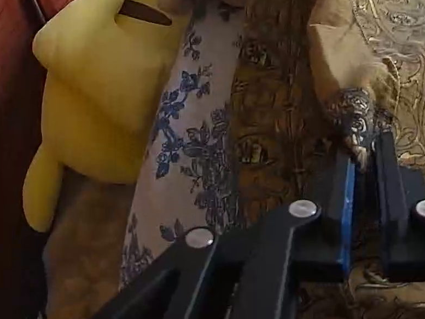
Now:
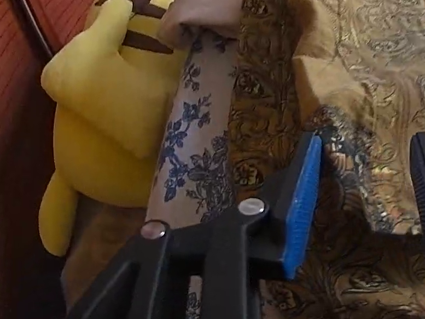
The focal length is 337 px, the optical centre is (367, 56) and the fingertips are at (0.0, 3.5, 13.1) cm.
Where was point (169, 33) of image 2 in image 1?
out of view
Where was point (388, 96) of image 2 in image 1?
[412, 74]
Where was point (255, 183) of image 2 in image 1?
[259, 162]
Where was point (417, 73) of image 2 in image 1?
out of view
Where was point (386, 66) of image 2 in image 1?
[408, 39]
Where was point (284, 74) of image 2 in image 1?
[293, 46]
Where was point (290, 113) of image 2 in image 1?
[299, 87]
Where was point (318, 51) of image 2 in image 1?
[334, 19]
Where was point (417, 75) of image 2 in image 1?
out of view
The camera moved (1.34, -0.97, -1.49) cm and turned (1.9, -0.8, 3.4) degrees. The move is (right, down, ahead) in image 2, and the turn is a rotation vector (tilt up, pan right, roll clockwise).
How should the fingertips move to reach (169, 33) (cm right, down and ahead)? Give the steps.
Same point in image 1: out of view, so can't triangulate
Estimated depth ≈ 24.5 cm
Right of the camera ≈ -16.4 cm
Down from the camera ≈ -1.9 cm
From the fingertips = (right, down, depth) − fingertips = (-16.4, -1.9, 24.5) − (0.0, 3.5, 13.1) = (-16.4, -5.4, 11.4) cm
Between the fingers? no
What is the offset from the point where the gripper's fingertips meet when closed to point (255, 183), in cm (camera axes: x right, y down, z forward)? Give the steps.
Same point in image 1: (259, 162)
Lens distortion: too large to triangulate
Estimated depth ≈ 16.5 cm
Right of the camera ≈ -6.1 cm
Down from the camera ≈ 6.9 cm
From the fingertips = (right, down, depth) − fingertips = (-6.1, 6.9, 16.5) − (0.0, 3.5, 13.1) = (-6.1, 3.4, 3.4) cm
Between the fingers? no
